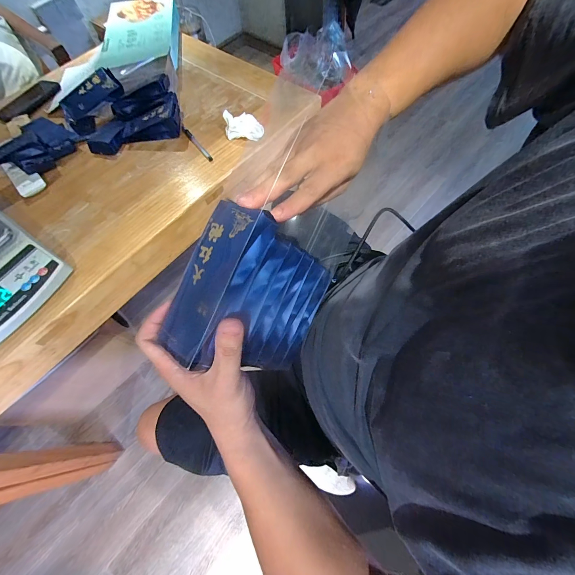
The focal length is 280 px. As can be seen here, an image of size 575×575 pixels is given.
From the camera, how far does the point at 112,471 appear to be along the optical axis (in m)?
0.98

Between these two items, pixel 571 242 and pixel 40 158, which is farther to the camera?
pixel 40 158

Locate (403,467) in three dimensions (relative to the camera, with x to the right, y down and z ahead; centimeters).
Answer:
(8.7, 13.4, 20.7)

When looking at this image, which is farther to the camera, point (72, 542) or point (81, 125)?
point (72, 542)

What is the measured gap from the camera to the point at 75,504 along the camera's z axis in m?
0.93

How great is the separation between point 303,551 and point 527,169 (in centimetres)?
37.1

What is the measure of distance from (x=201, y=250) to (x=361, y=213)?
1360mm

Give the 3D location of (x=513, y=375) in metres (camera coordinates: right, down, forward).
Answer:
(0.126, 0.049, 0.155)

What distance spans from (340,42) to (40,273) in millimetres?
2212

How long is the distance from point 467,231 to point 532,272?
3.20 inches

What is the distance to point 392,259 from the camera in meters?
0.36

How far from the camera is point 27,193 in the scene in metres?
0.57

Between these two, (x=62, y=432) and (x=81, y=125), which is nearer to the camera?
(x=81, y=125)

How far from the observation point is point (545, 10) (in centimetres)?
25.4

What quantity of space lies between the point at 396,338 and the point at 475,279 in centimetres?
9.4

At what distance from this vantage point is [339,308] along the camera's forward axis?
0.37m

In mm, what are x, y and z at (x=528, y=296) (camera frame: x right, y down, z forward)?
(144, 6, 165)

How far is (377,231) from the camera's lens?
141.0 centimetres

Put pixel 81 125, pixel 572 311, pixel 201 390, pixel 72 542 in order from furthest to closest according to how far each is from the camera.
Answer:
pixel 72 542, pixel 81 125, pixel 201 390, pixel 572 311

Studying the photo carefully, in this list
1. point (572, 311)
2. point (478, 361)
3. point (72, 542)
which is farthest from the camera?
point (72, 542)

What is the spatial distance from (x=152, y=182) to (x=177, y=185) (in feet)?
0.18

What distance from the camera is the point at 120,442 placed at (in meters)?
1.02

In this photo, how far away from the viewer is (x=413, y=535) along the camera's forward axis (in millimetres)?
191
